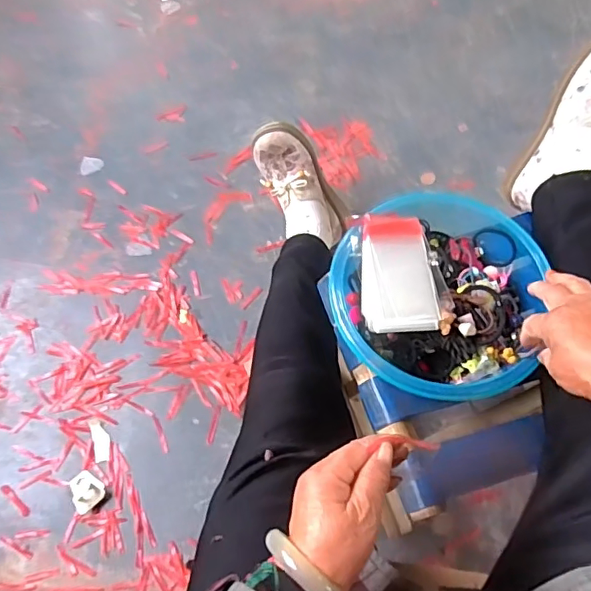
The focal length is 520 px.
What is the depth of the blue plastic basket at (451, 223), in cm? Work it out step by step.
Edges: (326, 306), (544, 306)
Real span ≈ 23.2 cm
Span in pixels = 544 - 326 = 218 px
Depth = focal length · real span / span in pixels = 520 · 23.2 / 218 = 55.3 cm
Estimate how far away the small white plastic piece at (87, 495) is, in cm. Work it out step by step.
Edges: (75, 510), (105, 485)
Real span ≈ 5.8 cm
Span in pixels = √((105 - 75)² + (510 - 485)²) = 39 px
Depth = focal length · real span / span in pixels = 520 · 5.8 / 39 = 77.3 cm
